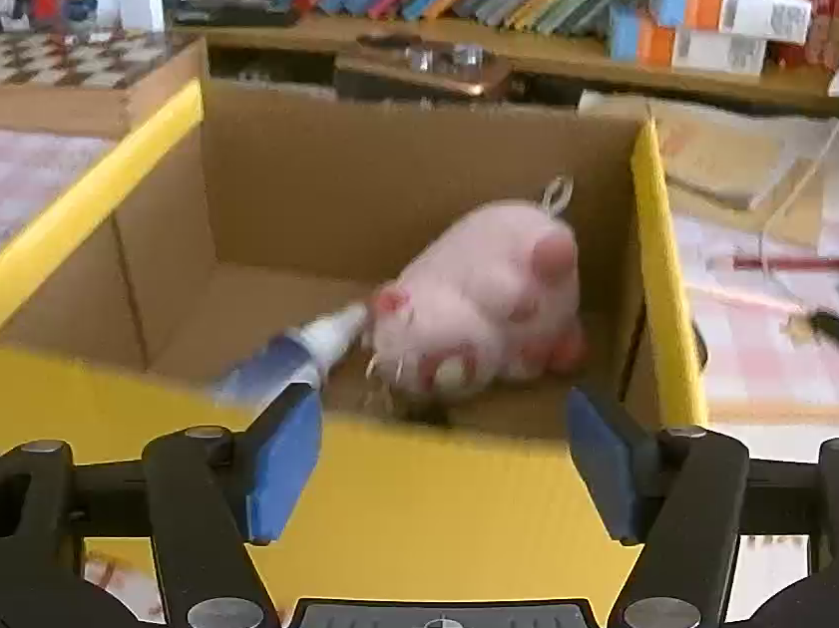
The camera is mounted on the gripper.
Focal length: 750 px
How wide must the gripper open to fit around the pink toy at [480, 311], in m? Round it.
0.10
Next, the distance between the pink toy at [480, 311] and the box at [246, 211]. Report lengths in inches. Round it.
6
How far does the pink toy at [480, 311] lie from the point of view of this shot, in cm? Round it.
33
